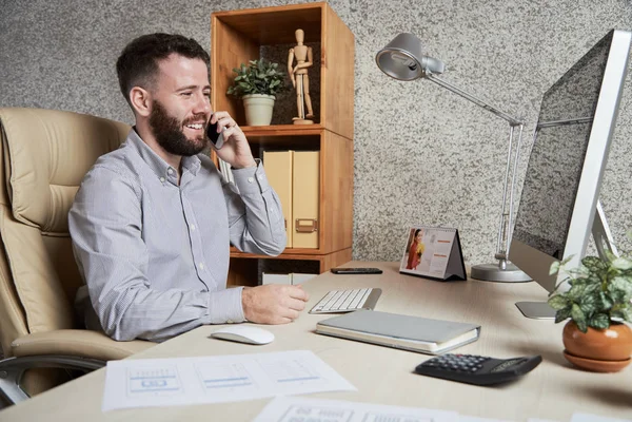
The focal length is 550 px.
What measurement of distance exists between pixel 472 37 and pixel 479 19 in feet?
0.20

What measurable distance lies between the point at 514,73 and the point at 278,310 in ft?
4.02

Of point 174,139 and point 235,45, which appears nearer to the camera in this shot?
point 174,139

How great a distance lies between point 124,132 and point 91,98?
0.86 meters

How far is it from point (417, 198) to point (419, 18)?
61 centimetres

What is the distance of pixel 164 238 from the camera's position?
1.24m

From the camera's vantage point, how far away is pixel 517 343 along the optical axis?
853mm

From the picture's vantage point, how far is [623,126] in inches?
65.4

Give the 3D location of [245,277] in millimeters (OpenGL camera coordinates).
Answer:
(-252, -240, -1962)

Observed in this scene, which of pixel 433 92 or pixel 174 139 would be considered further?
pixel 433 92

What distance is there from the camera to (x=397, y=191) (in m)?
1.90

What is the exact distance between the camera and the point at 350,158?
6.31ft

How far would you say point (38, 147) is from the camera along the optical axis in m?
1.22

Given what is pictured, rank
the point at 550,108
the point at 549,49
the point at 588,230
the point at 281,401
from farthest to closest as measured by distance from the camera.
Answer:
the point at 549,49, the point at 550,108, the point at 588,230, the point at 281,401

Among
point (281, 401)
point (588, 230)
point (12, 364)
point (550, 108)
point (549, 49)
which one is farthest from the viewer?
point (549, 49)

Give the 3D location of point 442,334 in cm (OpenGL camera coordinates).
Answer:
(19, -19, -82)

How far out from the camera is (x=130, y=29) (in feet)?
7.10

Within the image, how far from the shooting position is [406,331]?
0.85 m

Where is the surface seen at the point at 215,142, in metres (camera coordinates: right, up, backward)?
(-0.27, 0.18, -1.48)

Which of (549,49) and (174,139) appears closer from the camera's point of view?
(174,139)

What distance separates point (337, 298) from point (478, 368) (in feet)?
1.72

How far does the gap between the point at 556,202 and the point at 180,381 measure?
2.26 ft

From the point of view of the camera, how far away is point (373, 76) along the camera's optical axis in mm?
1917
